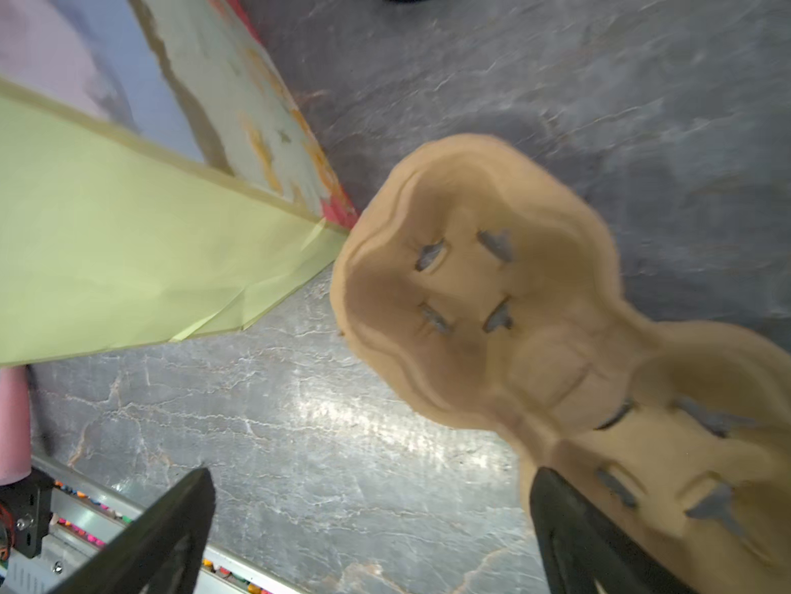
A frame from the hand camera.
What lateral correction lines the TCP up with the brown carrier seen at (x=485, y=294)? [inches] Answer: 2.5in right
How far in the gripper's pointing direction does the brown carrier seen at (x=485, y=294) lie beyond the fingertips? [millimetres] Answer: 99mm
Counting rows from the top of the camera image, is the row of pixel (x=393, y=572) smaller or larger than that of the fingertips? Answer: larger
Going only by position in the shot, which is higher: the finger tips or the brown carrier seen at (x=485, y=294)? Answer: the brown carrier seen at (x=485, y=294)
